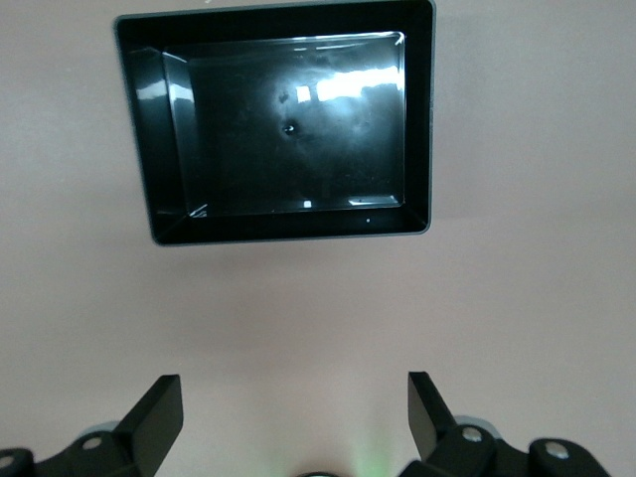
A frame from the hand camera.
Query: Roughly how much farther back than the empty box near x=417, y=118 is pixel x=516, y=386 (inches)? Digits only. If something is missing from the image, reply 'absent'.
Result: 6.1
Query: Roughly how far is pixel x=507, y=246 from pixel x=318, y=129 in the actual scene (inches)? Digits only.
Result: 12.2
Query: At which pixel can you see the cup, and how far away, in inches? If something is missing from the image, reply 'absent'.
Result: absent
